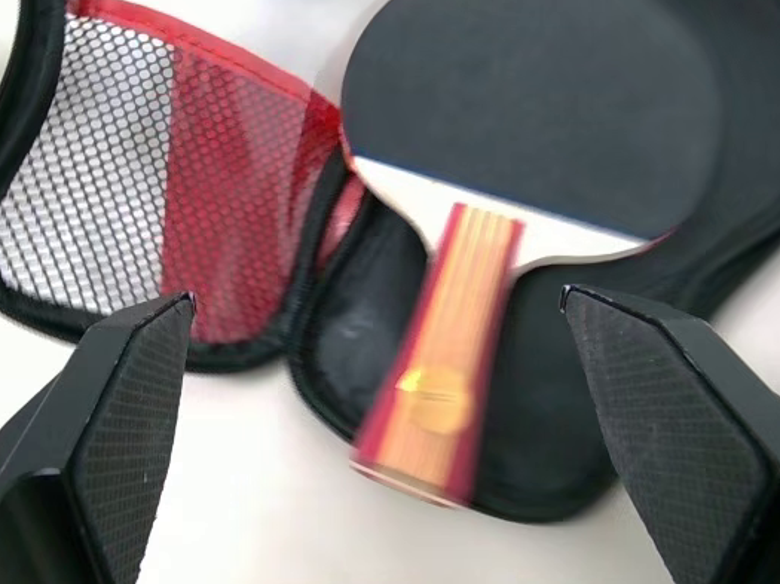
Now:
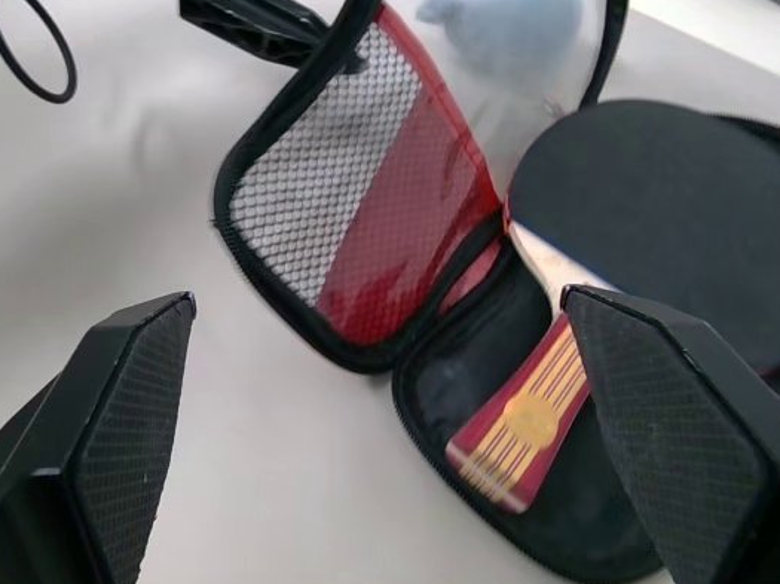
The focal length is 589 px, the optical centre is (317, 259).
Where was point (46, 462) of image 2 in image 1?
on the gripper
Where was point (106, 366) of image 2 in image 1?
on the gripper
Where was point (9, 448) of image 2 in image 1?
on the gripper
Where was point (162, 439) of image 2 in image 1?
on the gripper
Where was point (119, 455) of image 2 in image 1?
on the gripper
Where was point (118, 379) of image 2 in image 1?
on the gripper
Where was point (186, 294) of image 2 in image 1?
on the gripper
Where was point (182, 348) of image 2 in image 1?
on the gripper
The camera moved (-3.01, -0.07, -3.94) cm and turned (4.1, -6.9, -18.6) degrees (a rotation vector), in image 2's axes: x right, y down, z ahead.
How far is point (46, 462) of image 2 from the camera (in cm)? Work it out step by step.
Match in image 1: it moves with the camera, so can't triangulate
Estimated depth ≈ 6.0 cm
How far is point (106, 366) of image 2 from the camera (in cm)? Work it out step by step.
Match in image 1: it moves with the camera, so can't triangulate
Estimated depth ≈ 7.2 cm
